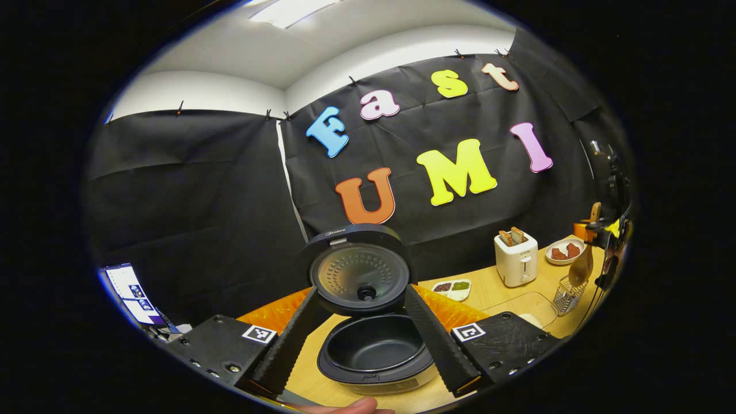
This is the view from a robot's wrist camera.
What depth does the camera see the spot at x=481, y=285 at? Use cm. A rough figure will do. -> 48 cm or so.
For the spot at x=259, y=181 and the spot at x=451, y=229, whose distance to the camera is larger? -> I'd go with the spot at x=259, y=181.
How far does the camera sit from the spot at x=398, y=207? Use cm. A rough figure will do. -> Close to 85 cm.
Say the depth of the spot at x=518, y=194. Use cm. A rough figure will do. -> Estimated at 62 cm.
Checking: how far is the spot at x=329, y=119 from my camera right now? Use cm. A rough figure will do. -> 102 cm.
